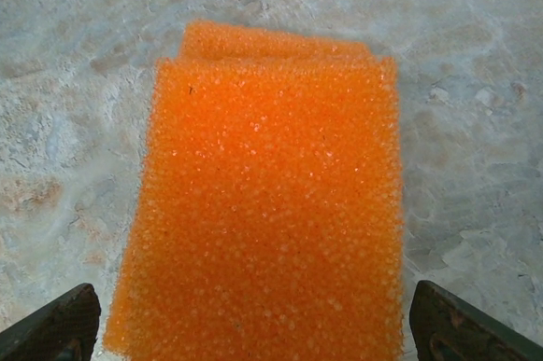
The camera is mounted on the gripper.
vertical aim offset for the end orange sponge at (259, 284), gripper frame (millimeters) = up 9
the end orange sponge at (259, 284) distance from viewpoint (millimeters) = 88
